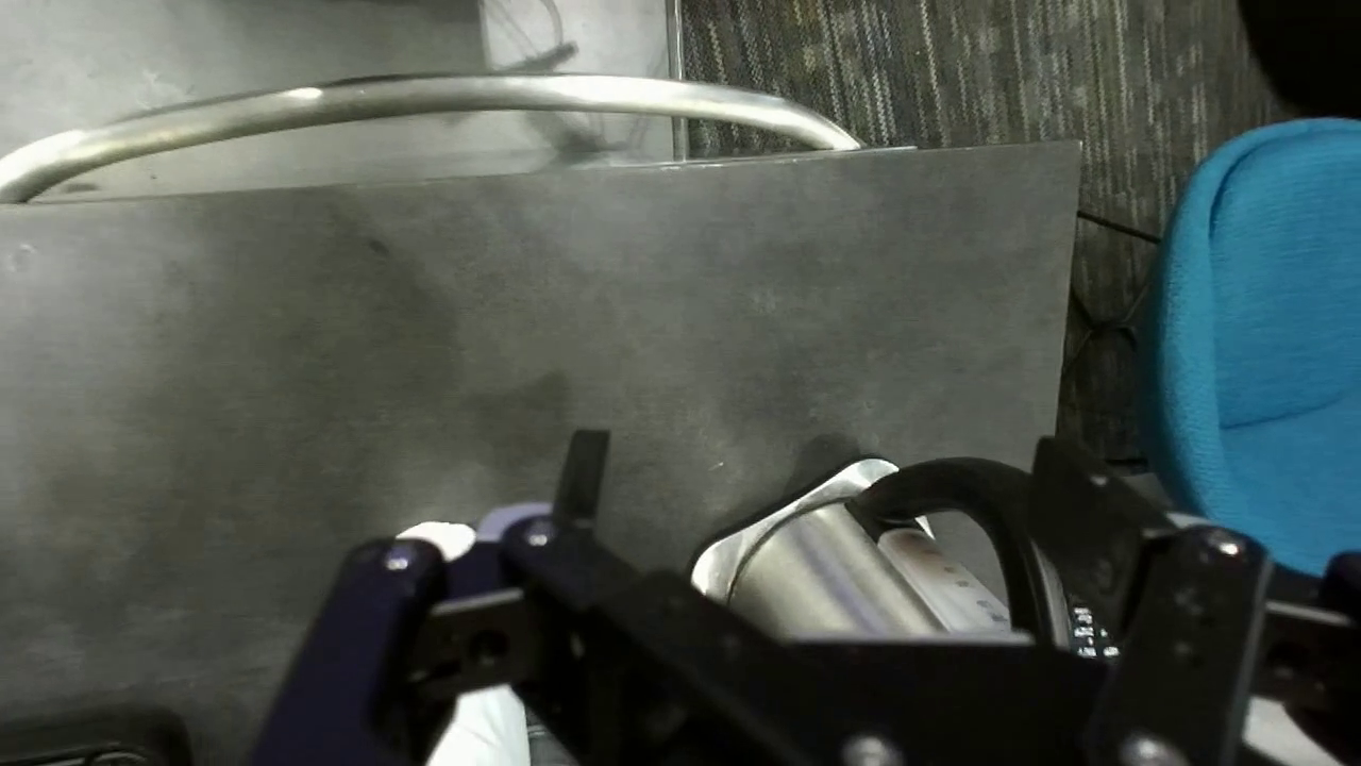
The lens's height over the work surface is 44.3 cm.
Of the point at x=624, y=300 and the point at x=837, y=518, the point at x=624, y=300 is lower.
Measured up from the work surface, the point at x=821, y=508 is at 1.6 cm.
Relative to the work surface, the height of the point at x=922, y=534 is 7.7 cm.
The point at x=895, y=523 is 6.5 cm above the work surface.
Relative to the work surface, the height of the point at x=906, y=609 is 12.3 cm.
